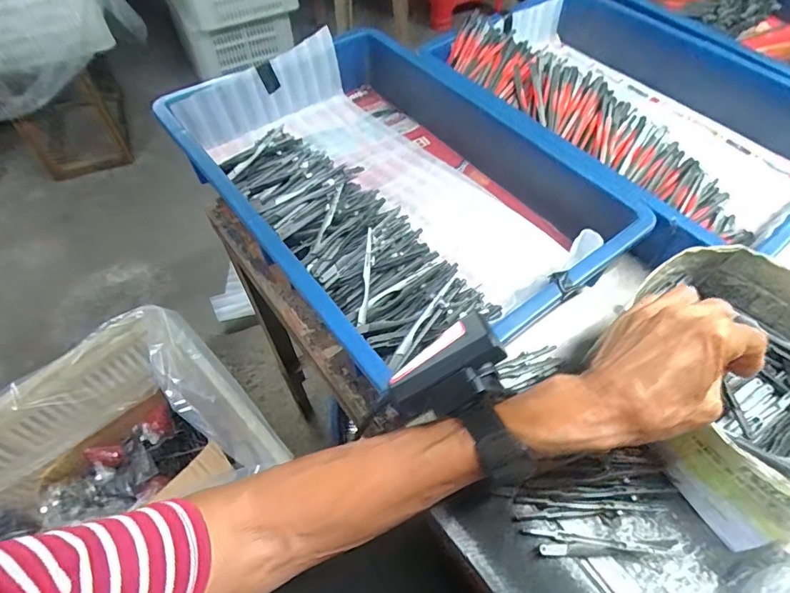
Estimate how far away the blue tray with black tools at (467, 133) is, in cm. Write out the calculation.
Endpoints: (154, 104), (386, 381)
Physical size ≈ 36.9 cm
Size in pixels = √((386 - 154)² + (381 - 104)²) = 361 px
Focal length ≈ 460 px
Distance = focal length · physical size / size in pixels = 460 · 36.9 / 361 = 47.0 cm
